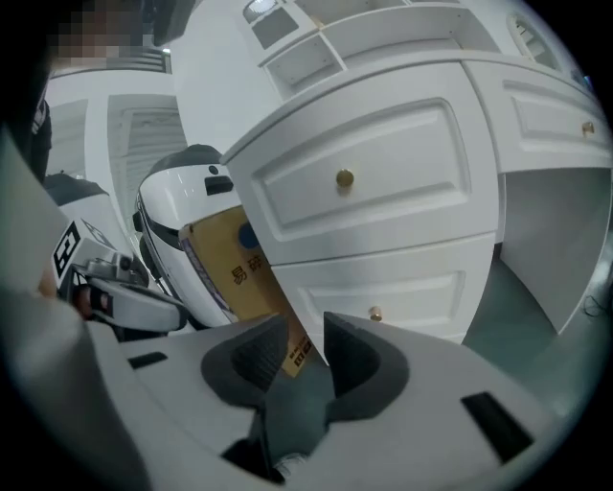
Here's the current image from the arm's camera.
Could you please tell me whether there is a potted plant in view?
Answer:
No, there isn't.
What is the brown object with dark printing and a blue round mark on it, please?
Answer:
It is a cardboard box.
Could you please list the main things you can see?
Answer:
There is a white desk with drawers and shelves, a brown cardboard box, rounded white objects with black tops, and a gripper with dark fingertips.
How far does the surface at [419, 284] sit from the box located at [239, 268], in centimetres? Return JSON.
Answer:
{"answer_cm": 37.4}
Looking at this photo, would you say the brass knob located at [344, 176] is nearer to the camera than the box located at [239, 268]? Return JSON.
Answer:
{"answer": true}
